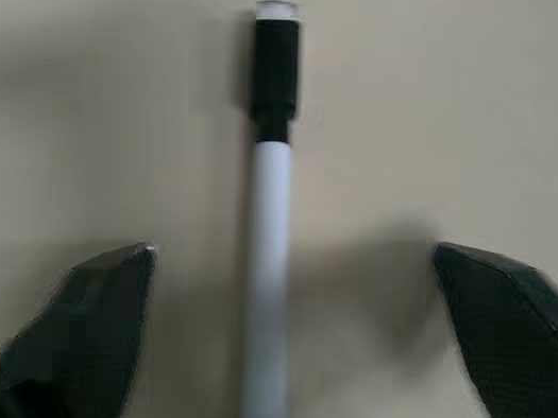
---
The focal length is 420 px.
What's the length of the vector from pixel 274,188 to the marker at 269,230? roughly 1.0 centimetres
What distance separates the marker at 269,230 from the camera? 9.8 centimetres.
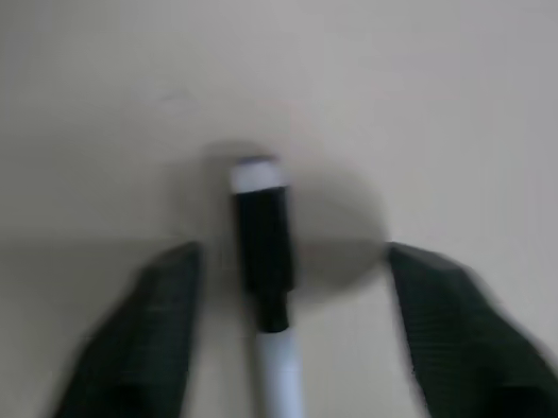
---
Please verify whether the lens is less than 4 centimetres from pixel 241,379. nope
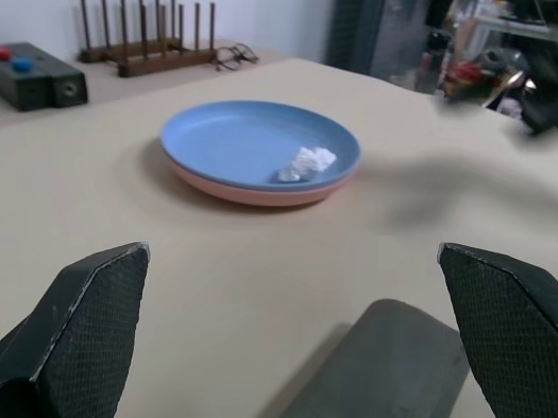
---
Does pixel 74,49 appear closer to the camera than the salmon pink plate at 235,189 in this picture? nope
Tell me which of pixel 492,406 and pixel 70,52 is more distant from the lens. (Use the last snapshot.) Pixel 70,52, it's more distant.
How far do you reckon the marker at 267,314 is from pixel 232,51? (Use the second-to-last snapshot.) It's about 6.2 centimetres.
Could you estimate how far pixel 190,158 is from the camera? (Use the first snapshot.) Its depth is about 10.9 centimetres.
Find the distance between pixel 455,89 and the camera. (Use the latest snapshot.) Maybe 35.2 centimetres.
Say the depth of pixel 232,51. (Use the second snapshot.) I'd estimate 9.4 centimetres.
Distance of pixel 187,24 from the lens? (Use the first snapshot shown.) That's 11.8 centimetres.
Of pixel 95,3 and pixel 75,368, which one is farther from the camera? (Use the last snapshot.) I'd go with pixel 95,3.
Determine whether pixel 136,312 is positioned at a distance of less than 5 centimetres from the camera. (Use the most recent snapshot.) nope
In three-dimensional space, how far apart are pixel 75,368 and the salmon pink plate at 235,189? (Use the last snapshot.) Roughly 27.2 centimetres in a straight line.
